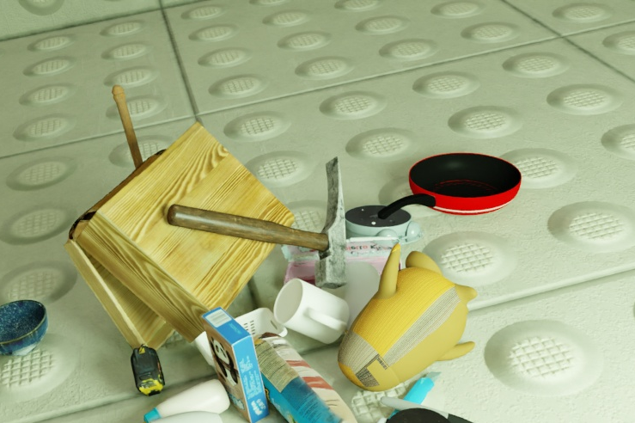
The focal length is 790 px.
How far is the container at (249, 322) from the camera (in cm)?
121.0
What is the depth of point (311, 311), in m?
1.151
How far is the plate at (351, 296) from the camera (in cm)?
125.3
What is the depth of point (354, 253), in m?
1.282
